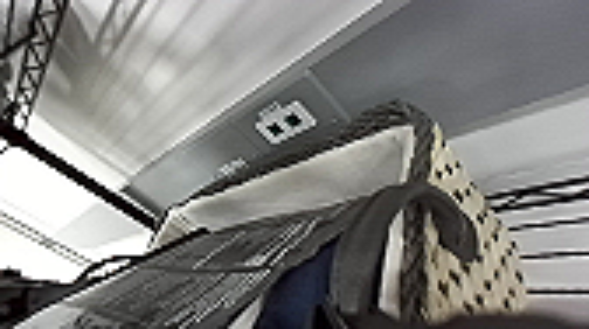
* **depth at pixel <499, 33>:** 0.192 metres.
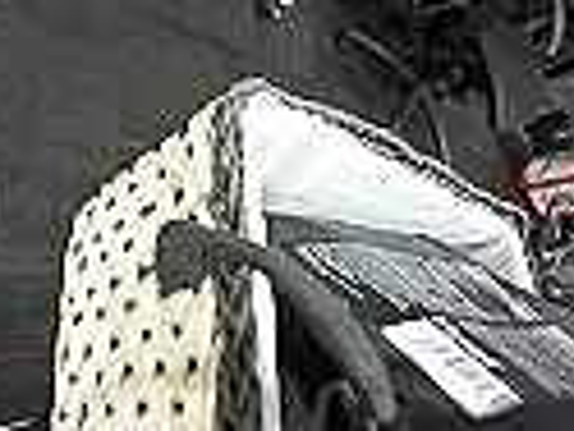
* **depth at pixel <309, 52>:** 1.410 metres.
